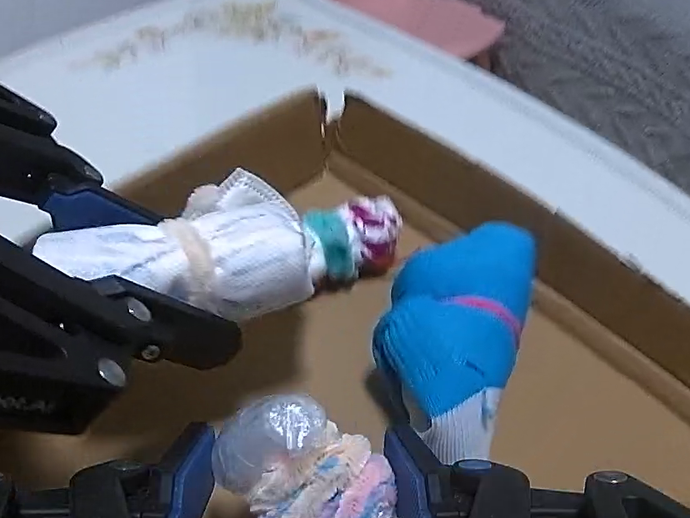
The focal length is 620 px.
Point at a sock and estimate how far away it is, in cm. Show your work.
Position in the image: (449, 334)
Opposite edges: (382, 317), (516, 354)
Apparent size = √((516 - 382)² + (354 - 317)²) = 139 px
Physical size ≈ 4.6 cm
Depth = focal length · physical size / apparent size = 620 · 4.6 / 139 = 20.5 cm
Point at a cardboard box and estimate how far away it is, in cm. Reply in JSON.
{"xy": [625, 380], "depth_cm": 23.0}
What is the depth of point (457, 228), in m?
0.274
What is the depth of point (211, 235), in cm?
17.9
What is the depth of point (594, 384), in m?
0.229
